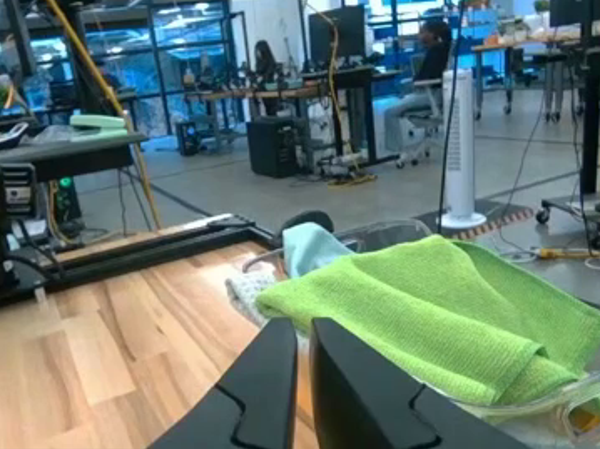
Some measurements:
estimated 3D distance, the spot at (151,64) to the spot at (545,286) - 6.33 m
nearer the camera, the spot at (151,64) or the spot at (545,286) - the spot at (545,286)
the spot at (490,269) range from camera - 0.37 m
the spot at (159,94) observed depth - 6.20 m
